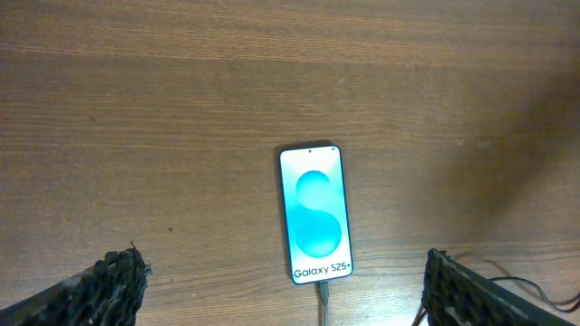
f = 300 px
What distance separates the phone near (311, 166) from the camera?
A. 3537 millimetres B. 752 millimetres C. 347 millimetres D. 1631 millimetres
C. 347 millimetres

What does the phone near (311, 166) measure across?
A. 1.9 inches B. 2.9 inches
B. 2.9 inches

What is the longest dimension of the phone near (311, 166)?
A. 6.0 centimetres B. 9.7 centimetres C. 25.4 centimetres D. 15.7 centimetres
D. 15.7 centimetres

